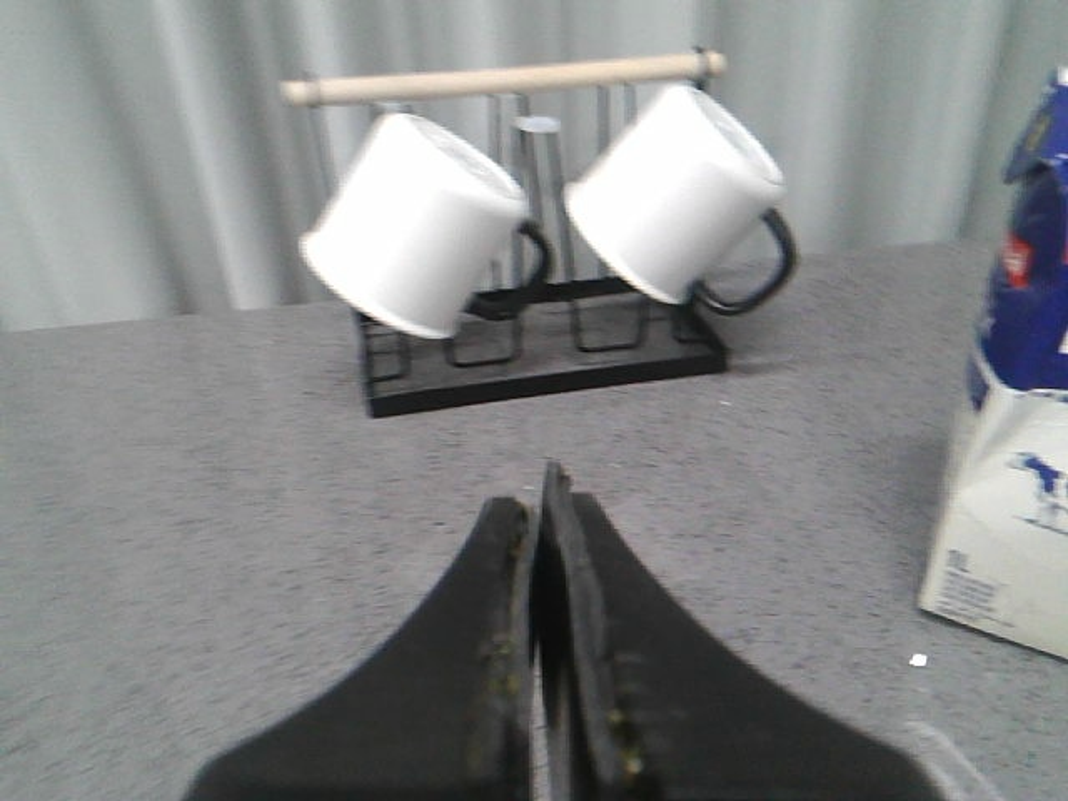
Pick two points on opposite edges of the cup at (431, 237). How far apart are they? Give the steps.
Real span ≈ 12.5 cm
Endpoints: (343, 181), (530, 300)
Span in pixels = √((530 − 343)² + (300 − 181)²) = 222 px
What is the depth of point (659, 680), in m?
0.069
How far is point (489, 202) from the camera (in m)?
0.407
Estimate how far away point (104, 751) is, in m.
0.302
